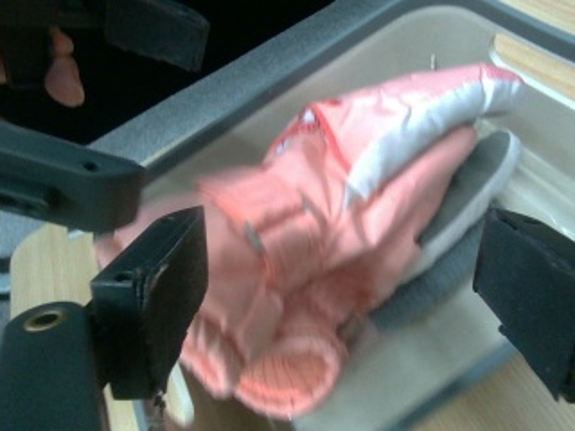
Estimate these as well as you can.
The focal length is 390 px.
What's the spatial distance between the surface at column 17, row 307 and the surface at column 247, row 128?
26.3 centimetres
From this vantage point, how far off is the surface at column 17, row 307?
34.4 centimetres
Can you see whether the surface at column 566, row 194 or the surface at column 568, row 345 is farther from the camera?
the surface at column 566, row 194
